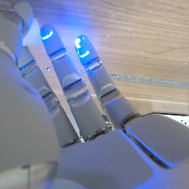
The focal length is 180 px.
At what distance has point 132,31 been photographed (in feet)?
0.685

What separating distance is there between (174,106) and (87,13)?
1.361 ft

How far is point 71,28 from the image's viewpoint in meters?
0.193

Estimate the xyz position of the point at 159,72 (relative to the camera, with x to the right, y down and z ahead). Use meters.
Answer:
(0.102, -0.033, 0.310)

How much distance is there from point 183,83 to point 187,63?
0.085 meters

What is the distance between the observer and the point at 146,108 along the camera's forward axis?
52.2cm

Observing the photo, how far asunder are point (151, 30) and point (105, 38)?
0.163ft

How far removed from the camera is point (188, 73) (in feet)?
1.049

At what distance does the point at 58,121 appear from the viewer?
5.08 inches

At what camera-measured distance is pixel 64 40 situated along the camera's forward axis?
0.689 feet

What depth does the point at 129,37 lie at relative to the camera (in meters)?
0.218

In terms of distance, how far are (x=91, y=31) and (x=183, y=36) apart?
0.108m

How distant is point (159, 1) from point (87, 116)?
120 mm

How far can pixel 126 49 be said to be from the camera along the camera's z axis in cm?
24.0

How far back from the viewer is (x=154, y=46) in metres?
0.240

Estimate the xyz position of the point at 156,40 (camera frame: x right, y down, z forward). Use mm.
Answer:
(71, -59, 227)

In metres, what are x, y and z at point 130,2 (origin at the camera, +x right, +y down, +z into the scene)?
(0.031, -0.076, 0.170)
